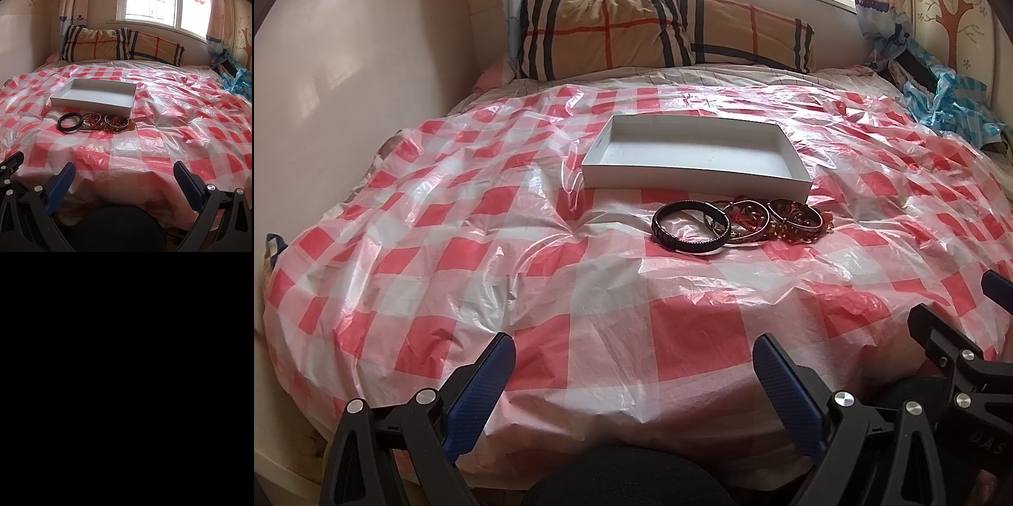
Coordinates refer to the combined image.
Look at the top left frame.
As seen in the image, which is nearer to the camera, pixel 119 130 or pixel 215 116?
pixel 119 130

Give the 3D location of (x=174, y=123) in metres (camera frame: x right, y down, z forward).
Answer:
(0.140, -0.010, 0.328)

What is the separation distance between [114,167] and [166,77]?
0.694 m

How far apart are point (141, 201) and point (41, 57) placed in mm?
1413

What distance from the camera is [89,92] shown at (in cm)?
45.1

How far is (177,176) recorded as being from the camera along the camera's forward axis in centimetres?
10.2

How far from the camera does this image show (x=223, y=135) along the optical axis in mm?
269

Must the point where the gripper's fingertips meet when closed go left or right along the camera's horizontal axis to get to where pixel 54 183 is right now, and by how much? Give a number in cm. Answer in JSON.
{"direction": "left", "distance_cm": 5.3}

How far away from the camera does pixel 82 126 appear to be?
0.968 feet

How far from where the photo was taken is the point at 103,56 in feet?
2.991

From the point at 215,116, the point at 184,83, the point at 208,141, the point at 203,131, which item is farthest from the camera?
the point at 184,83

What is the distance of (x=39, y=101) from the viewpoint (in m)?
0.377

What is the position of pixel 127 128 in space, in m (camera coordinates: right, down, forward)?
(0.005, 0.006, 0.301)

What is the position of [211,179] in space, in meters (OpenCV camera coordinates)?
(0.173, 0.107, 0.178)

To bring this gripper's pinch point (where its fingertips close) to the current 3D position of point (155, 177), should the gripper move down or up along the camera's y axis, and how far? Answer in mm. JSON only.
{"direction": "down", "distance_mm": 31}

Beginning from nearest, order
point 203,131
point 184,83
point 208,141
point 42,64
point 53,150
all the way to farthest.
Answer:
point 53,150, point 208,141, point 203,131, point 184,83, point 42,64

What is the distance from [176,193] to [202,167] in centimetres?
11.4

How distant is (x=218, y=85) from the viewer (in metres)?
0.656

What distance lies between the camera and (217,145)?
9.31 inches

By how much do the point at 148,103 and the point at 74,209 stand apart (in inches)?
14.07

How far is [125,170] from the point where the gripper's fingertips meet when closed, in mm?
40

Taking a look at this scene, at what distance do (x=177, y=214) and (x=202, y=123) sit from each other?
0.284 m

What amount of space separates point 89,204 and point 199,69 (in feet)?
4.435

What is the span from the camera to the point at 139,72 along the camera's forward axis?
0.743 metres

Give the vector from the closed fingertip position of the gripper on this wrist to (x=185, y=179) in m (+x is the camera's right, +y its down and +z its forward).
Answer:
(0.052, 0.004, -0.043)

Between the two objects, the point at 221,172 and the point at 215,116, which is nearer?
the point at 221,172

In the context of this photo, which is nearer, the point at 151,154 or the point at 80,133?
the point at 151,154
